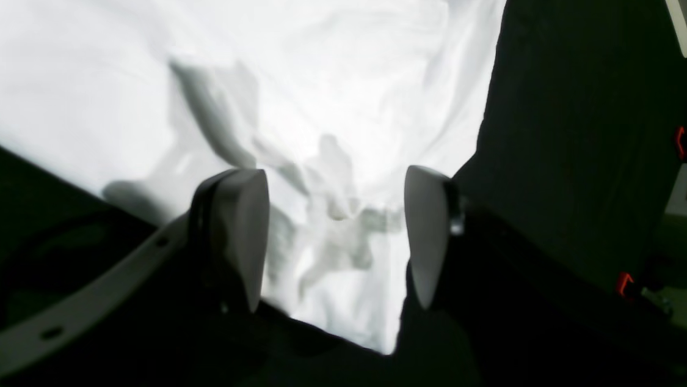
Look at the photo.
1. How far back from the lens is the surface at [12, 13]?
roughly 4.8 inches
2. quick q: the surface at [334, 303] under 3.6 inches from the cam? Return a boolean.
false
3. I want to know how far the surface at [242, 225] is from the surface at [424, 333].
roughly 9.4 inches
4. Need to know if the surface at [242, 225] is further from the camera than the surface at [424, 333]. Return a boolean.
false
5. Let me know the depth of the surface at [125, 36].
roughly 5.6 inches
6. How much farther than the surface at [492, 51] is the surface at [674, 150] from the camera?
roughly 11.0 inches
7. If you measured straight from the surface at [492, 51] to the surface at [125, 36] with a ruler, what would you get?
roughly 10.3 inches
